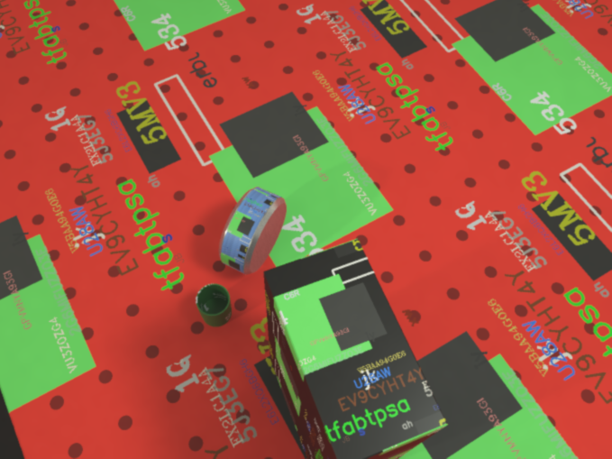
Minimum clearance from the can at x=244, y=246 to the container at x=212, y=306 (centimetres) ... 2.2
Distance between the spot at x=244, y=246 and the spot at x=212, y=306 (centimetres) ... 8.3
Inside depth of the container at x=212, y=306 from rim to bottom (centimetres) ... 3.3
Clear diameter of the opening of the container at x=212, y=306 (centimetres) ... 3.0
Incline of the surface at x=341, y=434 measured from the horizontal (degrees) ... 0
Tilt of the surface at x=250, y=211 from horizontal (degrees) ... 2
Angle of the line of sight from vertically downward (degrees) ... 27
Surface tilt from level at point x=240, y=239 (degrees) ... 40
